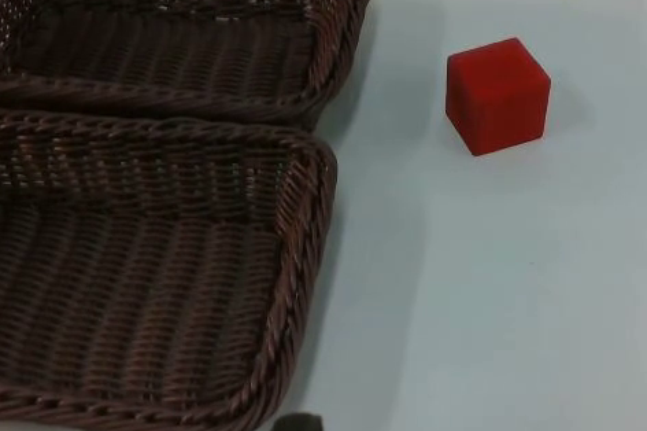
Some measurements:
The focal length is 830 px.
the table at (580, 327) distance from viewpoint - 0.45 metres
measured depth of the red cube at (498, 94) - 0.51 metres
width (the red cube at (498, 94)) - 0.07 metres
